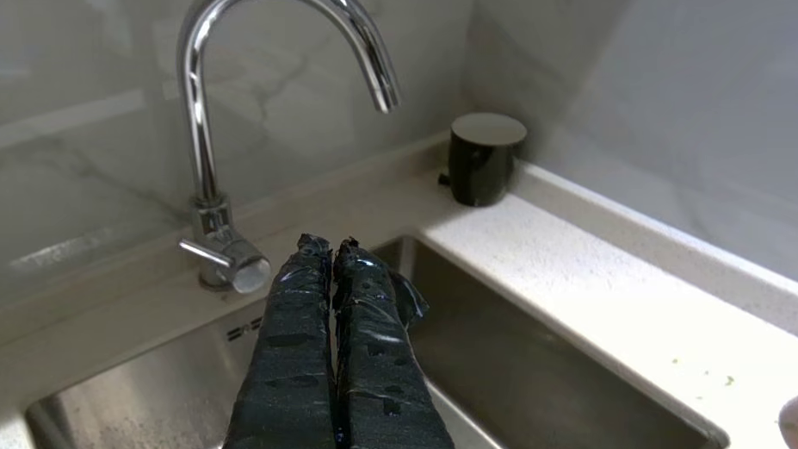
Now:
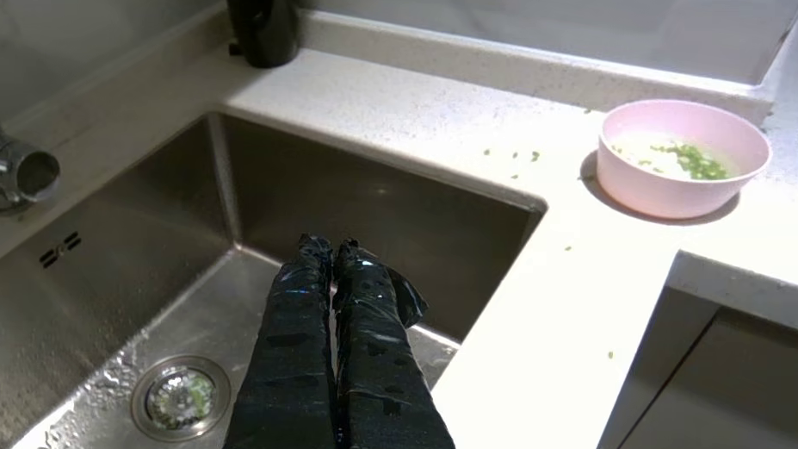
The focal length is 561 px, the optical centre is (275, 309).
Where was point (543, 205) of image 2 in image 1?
[725, 438]
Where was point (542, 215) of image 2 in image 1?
[722, 448]
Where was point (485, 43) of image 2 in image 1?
[703, 245]
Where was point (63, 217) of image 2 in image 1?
[256, 303]
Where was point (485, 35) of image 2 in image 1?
[704, 238]
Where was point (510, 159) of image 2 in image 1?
[700, 377]
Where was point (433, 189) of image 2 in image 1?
[607, 378]
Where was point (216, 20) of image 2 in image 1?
[436, 148]
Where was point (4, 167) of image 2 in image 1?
[228, 263]
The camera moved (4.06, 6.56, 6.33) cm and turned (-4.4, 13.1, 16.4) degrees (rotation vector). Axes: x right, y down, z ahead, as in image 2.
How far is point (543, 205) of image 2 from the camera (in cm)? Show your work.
Match in image 1: (725, 438)
Lens distortion: small
With the camera's turn undone = (725, 438) rotated by (4.4, -13.1, -16.4) degrees = (553, 283)
Disparity in y = 283 - 205 = 78 px
Pixels from centre = 283 - 309 = -26 px
Depth = (focal length * move down - pixels from centre * move ahead) / disparity = (561 * 6.56 - (-26) * 6.33) / 78 = (3680.16 - (-164.58)) / 78 = 3844.74 / 78 = 49.3 cm
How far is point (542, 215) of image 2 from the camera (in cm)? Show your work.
Match in image 1: (722, 448)
Lens distortion: small
With the camera's turn undone = (722, 448) rotated by (4.4, -13.1, -16.4) degrees = (552, 292)
Disparity in y = 292 - 215 = 77 px
Pixels from centre = 292 - 309 = -17 px
Depth = (focal length * move down - pixels from centre * move ahead) / disparity = (561 * 6.56 - (-17) * 6.33) / 77 = (3680.16 - (-107.61)) / 77 = 3787.77 / 77 = 49.2 cm
